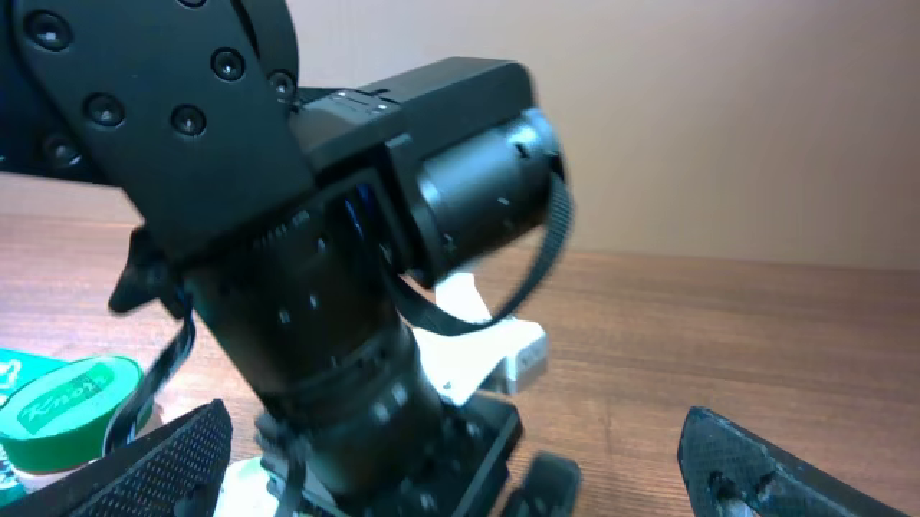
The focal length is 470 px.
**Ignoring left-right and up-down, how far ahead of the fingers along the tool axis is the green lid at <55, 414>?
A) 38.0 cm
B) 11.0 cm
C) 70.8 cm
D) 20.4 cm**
B

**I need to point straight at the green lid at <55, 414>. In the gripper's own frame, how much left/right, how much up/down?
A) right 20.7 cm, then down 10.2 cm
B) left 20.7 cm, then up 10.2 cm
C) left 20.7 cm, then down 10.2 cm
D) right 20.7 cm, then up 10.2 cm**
C

